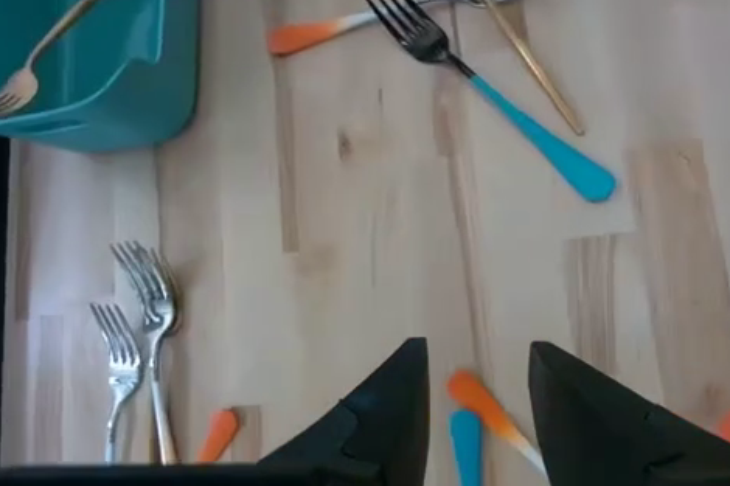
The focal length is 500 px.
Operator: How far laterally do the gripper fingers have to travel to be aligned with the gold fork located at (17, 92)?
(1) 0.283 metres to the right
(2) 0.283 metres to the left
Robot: (2) 0.283 metres to the left
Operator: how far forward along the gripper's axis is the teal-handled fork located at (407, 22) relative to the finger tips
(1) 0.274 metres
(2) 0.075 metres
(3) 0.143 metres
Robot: (1) 0.274 metres
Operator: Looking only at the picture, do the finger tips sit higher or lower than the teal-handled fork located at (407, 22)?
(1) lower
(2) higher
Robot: (1) lower
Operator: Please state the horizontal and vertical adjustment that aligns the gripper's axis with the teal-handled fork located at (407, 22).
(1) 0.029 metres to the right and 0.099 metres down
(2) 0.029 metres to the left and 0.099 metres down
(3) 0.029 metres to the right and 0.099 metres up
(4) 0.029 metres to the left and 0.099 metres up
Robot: (4) 0.029 metres to the left and 0.099 metres up
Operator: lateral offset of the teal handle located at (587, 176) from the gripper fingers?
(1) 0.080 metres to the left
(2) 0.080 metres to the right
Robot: (2) 0.080 metres to the right
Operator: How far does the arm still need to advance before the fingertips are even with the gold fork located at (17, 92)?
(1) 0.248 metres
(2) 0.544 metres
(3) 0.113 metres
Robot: (1) 0.248 metres
